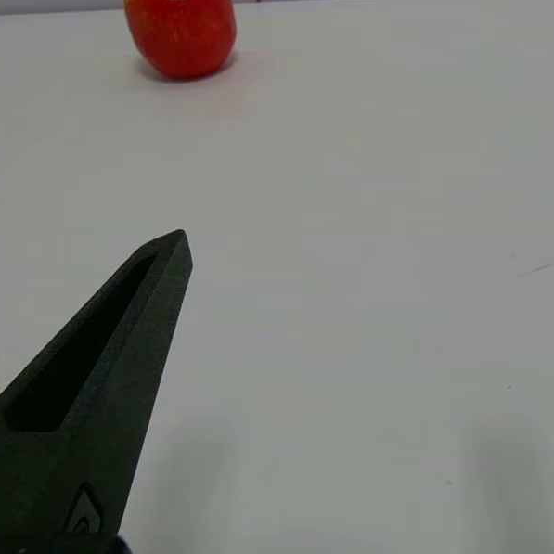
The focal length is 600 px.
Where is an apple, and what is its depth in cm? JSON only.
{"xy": [177, 1], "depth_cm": 39.9}
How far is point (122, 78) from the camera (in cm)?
45.4
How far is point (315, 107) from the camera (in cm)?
39.1
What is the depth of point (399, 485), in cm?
18.4
